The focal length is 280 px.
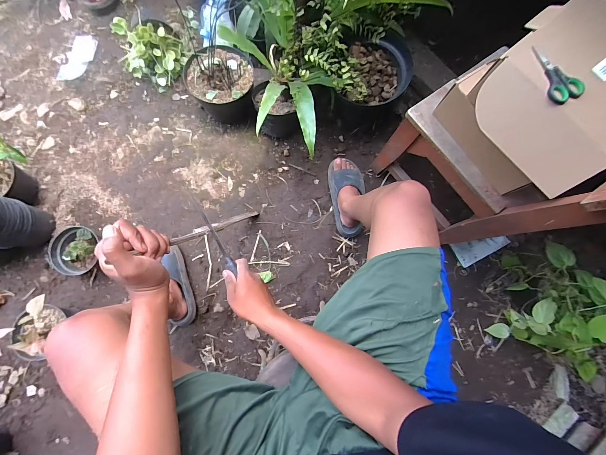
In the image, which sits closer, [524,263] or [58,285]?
[58,285]

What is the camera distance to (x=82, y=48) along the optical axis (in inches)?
43.51

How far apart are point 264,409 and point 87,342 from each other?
11.19 inches

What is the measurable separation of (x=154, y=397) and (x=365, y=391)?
0.842ft

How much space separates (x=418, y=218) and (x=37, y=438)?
1.277m

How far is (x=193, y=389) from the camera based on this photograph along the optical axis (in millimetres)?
424

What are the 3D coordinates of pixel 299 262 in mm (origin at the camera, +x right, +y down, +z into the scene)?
(-12, 122, 966)

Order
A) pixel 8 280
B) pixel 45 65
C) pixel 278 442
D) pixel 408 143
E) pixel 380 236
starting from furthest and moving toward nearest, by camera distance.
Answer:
pixel 45 65 → pixel 8 280 → pixel 408 143 → pixel 380 236 → pixel 278 442

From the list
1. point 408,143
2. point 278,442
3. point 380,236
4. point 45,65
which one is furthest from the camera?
point 45,65

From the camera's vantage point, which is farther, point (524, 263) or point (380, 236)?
point (524, 263)

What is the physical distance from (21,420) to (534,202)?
1.520 m

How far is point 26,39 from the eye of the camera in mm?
1124

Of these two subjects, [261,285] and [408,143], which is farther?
[408,143]

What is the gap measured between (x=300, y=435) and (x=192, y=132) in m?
0.991

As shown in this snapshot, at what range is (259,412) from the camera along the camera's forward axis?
0.444m

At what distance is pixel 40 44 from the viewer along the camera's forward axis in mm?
1118

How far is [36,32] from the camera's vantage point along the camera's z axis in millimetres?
1124

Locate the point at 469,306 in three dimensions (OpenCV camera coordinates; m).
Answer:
(0.590, 0.280, 0.977)

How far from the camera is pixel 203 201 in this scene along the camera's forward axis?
3.175 feet

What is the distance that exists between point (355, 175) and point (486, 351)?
76.6cm

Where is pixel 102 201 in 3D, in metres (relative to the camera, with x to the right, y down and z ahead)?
(-0.692, -0.090, 0.951)

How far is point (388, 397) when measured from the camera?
0.348 meters

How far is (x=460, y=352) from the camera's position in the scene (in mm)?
935
